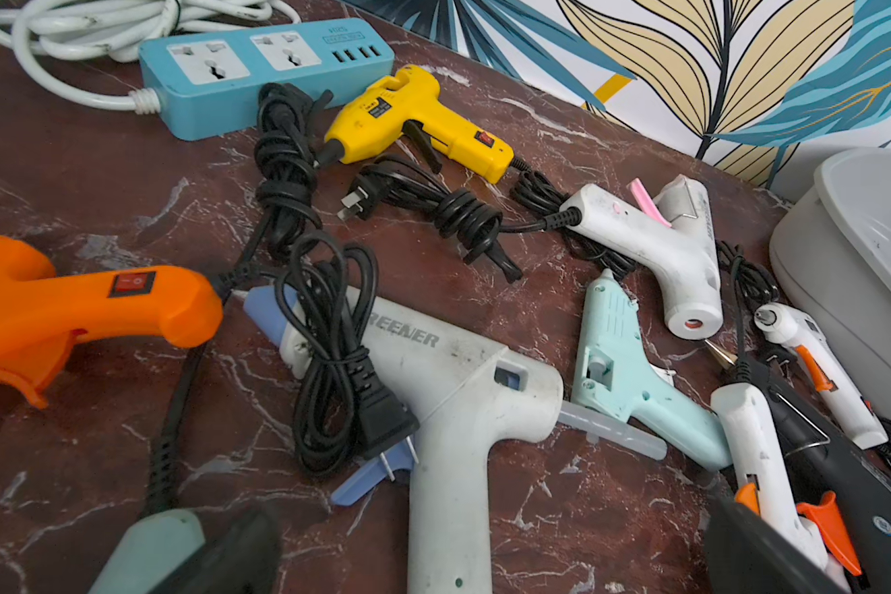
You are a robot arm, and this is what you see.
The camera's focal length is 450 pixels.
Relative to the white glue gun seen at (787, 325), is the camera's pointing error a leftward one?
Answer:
Yes
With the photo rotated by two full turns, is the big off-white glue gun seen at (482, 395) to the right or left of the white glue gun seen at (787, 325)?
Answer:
Left
